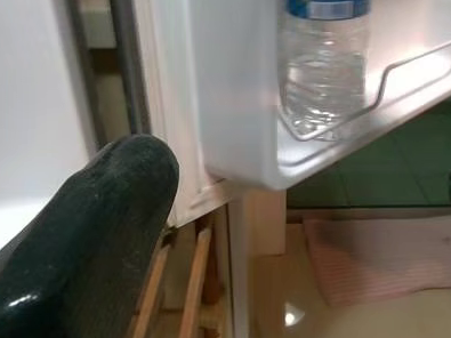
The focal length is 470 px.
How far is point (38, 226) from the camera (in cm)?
6.4
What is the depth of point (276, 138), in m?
0.302
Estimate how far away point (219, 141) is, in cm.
31.1
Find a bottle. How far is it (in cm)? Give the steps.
Pixel: (324, 34)
Opposite edges: (286, 5), (369, 9)
Size in the image = √((369 - 286)² + (9 - 5)²) = 83 px
Real size ≈ 5.8 cm
Distance from the camera = focal length · real size / size in the image = 470 · 5.8 / 83 = 32.8 cm
